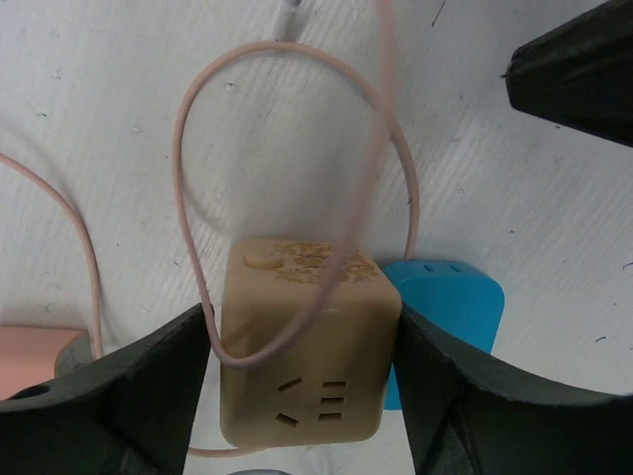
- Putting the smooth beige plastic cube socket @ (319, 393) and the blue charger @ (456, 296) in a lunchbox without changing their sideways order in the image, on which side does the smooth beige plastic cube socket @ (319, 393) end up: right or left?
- left
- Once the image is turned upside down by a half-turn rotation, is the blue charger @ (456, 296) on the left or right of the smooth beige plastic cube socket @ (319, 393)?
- left
